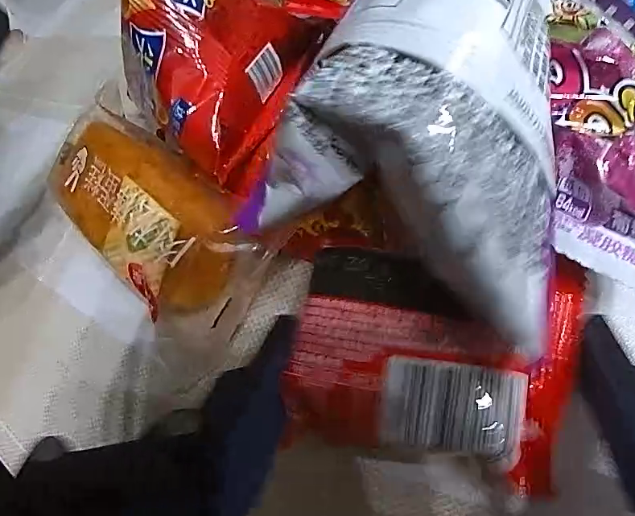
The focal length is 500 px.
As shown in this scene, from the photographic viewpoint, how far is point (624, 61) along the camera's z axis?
0.12 meters

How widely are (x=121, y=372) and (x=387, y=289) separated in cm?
11.1

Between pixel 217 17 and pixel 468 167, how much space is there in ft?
0.41

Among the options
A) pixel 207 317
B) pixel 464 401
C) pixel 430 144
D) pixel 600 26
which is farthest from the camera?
pixel 207 317

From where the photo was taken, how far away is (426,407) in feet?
0.31

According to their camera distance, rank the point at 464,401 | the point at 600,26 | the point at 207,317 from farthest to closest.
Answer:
the point at 207,317
the point at 600,26
the point at 464,401

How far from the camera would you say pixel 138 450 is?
0.264ft

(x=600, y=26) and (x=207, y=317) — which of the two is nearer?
(x=600, y=26)

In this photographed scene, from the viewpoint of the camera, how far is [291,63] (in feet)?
0.54

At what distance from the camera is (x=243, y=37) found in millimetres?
159

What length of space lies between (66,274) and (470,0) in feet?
0.63

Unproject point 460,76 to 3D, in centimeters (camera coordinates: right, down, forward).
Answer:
(2.0, -2.6, 6.6)

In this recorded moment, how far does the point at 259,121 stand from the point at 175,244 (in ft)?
0.16

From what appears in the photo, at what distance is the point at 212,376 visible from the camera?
154mm

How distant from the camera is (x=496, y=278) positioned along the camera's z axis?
6.9 cm

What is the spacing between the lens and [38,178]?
0.792 feet

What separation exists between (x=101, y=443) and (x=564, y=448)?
0.484ft

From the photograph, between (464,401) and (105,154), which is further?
(105,154)

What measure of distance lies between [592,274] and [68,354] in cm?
18.8

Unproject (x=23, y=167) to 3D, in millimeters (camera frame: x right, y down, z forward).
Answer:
(-178, -46, 253)

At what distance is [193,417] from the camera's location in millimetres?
88

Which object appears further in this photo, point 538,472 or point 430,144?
point 538,472

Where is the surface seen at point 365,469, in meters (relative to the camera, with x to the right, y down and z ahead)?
(0.010, 0.058, 0.127)
